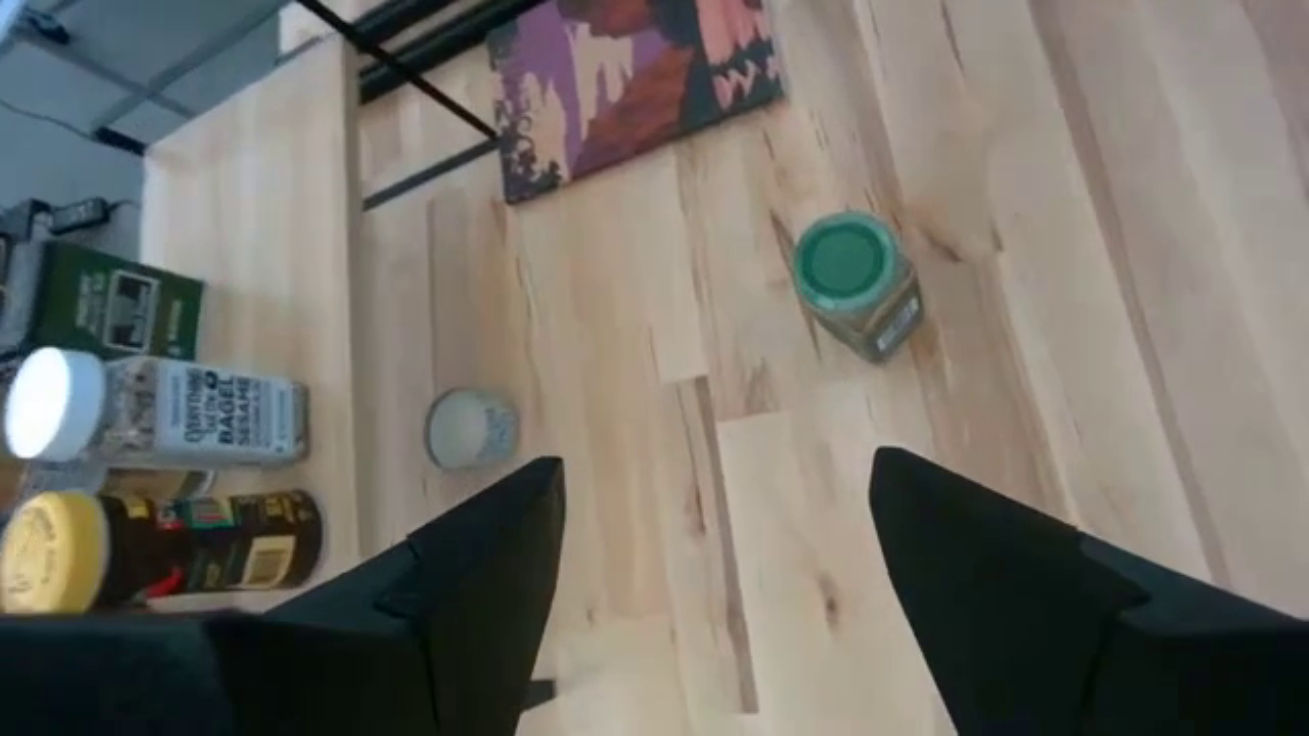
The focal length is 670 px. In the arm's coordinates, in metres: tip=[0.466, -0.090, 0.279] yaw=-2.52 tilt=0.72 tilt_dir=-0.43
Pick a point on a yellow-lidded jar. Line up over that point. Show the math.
Yellow-lidded jar: at (123, 550)
Spot straight below the gripper: (887, 530)
Offset right in the image ≈ -0.252 m
Offset up in the image ≈ -0.010 m
Image right, in the arm's axes = (cos(yaw), sin(yaw)) = (cos(-2.52), sin(-2.52)) = (-0.813, -0.582)
Image up, in the arm's axes = (-sin(yaw), cos(yaw)) = (0.582, -0.813)
Move = offset right * image right + offset up * image up = -0.252 * (-0.813, -0.582) + (-0.010) * (0.582, -0.813) = (0.199, 0.155) m
New position = tip + move = (0.466, -0.090) + (0.199, 0.155) = (0.665, 0.065) m
Length of the move = sqrt(0.199^2 + 0.155^2) = 0.252 m
Lined up before moving (within 0.02 m)? 0.252 >= 0.02, so no
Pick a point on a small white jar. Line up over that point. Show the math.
Small white jar: at (471, 428)
Spot straight below the gripper: (887, 530)
Offset right in the image ≈ -0.255 m
Offset up in the image ≈ 0.070 m
Image right, in the arm's axes = (cos(yaw), sin(yaw)) = (cos(-2.52), sin(-2.52)) = (-0.813, -0.582)
Image up, in the arm's axes = (-sin(yaw), cos(yaw)) = (0.582, -0.813)
Move = offset right * image right + offset up * image up = -0.255 * (-0.813, -0.582) + 0.070 * (0.582, -0.813) = (0.248, 0.091) m
New position = tip + move = (0.466, -0.090) + (0.248, 0.091) = (0.714, 0.001) m
Length of the move = sqrt(0.248^2 + 0.091^2) = 0.264 m
Lined up before moving (within 0.02 m)? 0.264 >= 0.02, so no
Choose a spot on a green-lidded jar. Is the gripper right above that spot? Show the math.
Green-lidded jar: at (855, 285)
Spot straight below the gripper: (887, 530)
Offset right in the image ≈ 0.007 m, after correcting for the viewing angle (in raw pixels, the point is left of the landing spot)
Offset up in the image ≈ 0.096 m
Image right, in the arm's axes = (cos(yaw), sin(yaw)) = (cos(-2.52), sin(-2.52)) = (-0.813, -0.582)
Image up, in the arm's axes = (-sin(yaw), cos(yaw)) = (0.582, -0.813)
Move = offset right * image right + offset up * image up = 0.007 * (-0.813, -0.582) + 0.096 * (0.582, -0.813) = (0.050, -0.082) m
New position = tip + move = (0.466, -0.090) + (0.050, -0.082) = (0.516, -0.172) m
Length of the move = sqrt(0.050^2 + (-0.082)^2) = 0.096 m
Lined up (within 0.02 m)? 0.096 >= 0.02, so no
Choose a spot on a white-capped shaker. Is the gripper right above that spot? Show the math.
White-capped shaker: at (142, 405)
Spot straight below the gripper: (887, 530)
Offset right in the image ≈ -0.269 m
Offset up in the image ≈ 0.049 m
Image right, in the arm's axes = (cos(yaw), sin(yaw)) = (cos(-2.52), sin(-2.52)) = (-0.813, -0.582)
Image up, in the arm's axes = (-sin(yaw), cos(yaw)) = (0.582, -0.813)
Move = offset right * image right + offset up * image up = -0.269 * (-0.813, -0.582) + 0.049 * (0.582, -0.813) = (0.247, 0.117) m
New position = tip + move = (0.466, -0.090) + (0.247, 0.117) = (0.713, 0.027) m
Length of the move = sqrt(0.247^2 + 0.117^2) = 0.273 m
Lined up (within 0.02 m)? 0.273 >= 0.02, so no
